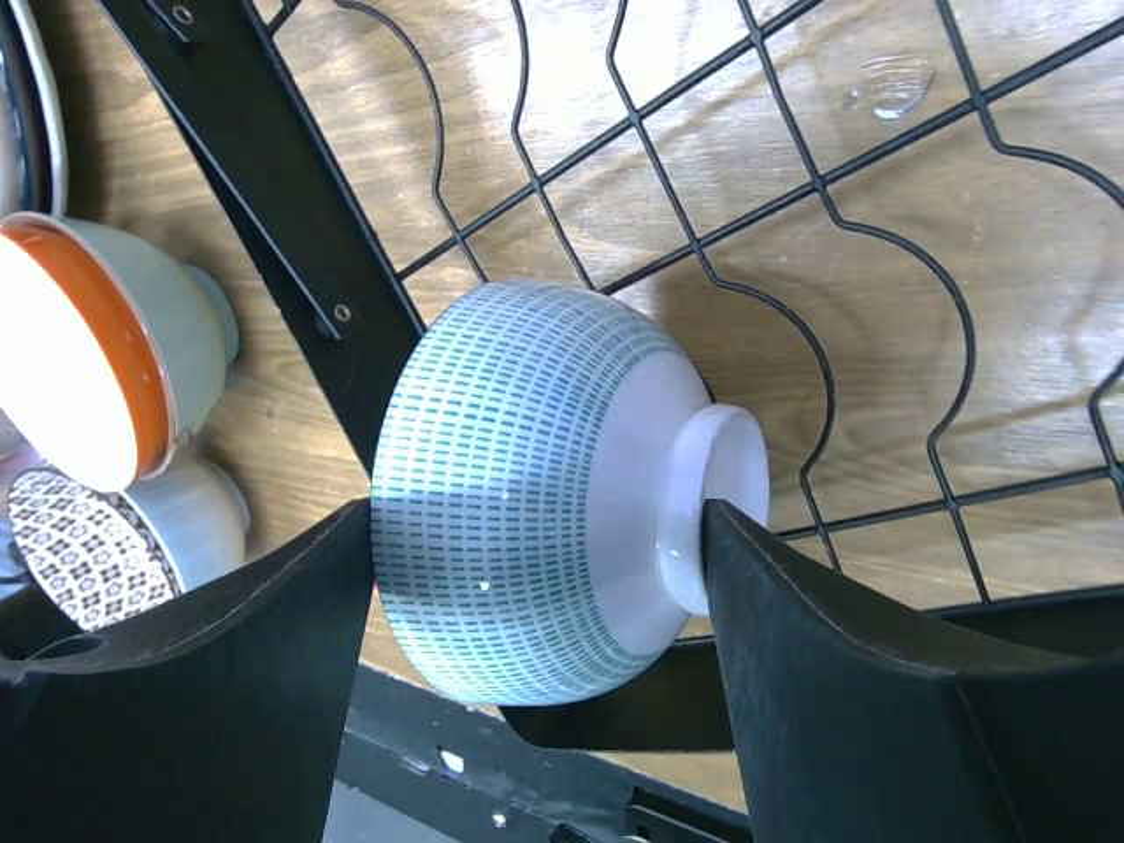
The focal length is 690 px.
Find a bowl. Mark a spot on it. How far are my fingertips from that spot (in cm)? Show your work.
Where the fingertips would meet: at (538, 516), depth: about 14.9 cm
Bowl: at (555, 443), depth: about 13.8 cm
Forward = object depth - fingertip depth = 13.8 - 14.9 = -1.1 cm
Right of the fingertips: about 0.4 cm
Down from the fingertips: about -1.6 cm
Distance = sqrt(forward^2 + right^2 + down^2) = sqrt((-1.1)^2 + 0.4^2 + (-1.6)^2) = 2.0 cm
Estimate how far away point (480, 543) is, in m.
0.134
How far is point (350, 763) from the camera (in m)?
0.465
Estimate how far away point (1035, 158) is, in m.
0.162
